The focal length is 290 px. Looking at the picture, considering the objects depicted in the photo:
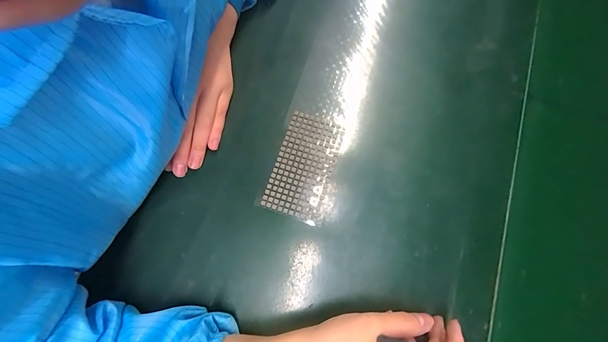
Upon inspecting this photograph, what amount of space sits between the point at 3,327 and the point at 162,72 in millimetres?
171

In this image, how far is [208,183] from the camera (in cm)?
29.8

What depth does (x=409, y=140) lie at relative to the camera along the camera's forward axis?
0.990ft

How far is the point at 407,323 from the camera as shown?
23.6cm

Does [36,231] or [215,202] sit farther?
[215,202]

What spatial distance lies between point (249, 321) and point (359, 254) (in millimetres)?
118

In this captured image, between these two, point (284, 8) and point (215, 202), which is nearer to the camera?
point (215, 202)

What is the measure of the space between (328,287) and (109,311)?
18.6cm

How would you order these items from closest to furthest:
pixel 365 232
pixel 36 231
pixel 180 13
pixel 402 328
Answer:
pixel 36 231 → pixel 180 13 → pixel 402 328 → pixel 365 232

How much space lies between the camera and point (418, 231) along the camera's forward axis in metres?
0.281

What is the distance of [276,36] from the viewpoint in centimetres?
33.8

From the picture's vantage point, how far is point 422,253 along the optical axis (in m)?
0.277

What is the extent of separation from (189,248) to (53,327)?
10.8 cm

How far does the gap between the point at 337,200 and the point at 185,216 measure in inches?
6.05

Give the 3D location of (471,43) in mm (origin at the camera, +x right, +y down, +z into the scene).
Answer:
(195, -149, 338)

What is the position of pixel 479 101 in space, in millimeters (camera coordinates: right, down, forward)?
(193, -77, 319)

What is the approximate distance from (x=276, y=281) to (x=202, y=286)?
7.0 centimetres

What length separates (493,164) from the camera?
29.7 cm

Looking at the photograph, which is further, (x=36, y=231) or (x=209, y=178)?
(x=209, y=178)

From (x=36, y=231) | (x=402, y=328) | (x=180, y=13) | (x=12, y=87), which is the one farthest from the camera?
(x=402, y=328)

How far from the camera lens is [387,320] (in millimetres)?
230

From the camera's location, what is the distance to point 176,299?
272 millimetres

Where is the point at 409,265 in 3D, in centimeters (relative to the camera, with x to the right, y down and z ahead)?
(9.9, 8.9, 27.4)
